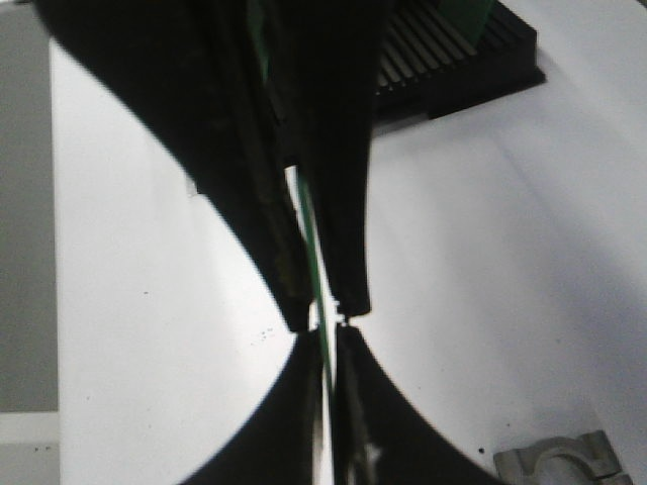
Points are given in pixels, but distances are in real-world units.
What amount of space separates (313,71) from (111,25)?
1.12 inches

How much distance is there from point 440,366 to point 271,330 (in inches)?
3.84

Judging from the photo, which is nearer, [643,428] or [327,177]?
[327,177]

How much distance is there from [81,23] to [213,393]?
0.798ft

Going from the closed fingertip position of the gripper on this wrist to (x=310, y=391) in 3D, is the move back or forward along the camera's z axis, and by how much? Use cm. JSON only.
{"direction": "back", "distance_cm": 3.1}

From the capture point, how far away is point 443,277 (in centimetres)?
29.7

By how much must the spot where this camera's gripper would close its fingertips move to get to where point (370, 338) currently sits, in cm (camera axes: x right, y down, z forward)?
(2.5, 2.9, 16.6)

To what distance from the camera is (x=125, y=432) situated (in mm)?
272

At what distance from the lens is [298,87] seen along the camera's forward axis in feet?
0.252

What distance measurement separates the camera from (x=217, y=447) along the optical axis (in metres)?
0.262

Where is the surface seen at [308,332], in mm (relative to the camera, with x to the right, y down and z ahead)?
(-3, 22, 108)

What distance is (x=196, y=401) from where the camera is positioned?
0.907ft

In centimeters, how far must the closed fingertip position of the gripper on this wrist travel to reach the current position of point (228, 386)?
17.9

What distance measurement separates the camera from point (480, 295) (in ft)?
0.944

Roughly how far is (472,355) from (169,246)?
0.203 meters

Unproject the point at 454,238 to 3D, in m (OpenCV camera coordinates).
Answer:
(0.083, 0.005, 0.310)

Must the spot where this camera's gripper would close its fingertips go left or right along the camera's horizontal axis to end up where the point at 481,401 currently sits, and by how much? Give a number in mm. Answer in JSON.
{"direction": "right", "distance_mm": 80}

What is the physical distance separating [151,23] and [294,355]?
0.210 feet

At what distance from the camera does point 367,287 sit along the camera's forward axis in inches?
3.92

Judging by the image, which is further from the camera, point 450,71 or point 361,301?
point 450,71

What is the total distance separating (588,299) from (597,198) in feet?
0.231

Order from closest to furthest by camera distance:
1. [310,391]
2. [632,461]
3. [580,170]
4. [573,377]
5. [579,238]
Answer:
[310,391] → [632,461] → [573,377] → [579,238] → [580,170]

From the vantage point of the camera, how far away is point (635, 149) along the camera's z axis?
1.071 feet

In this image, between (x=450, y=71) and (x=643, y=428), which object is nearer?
(x=643, y=428)

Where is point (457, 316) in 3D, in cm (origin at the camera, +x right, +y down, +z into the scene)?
(7.8, 4.9, 28.3)

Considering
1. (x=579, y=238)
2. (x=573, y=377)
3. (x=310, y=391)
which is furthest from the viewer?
(x=579, y=238)

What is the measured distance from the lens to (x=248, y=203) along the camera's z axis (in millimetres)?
86
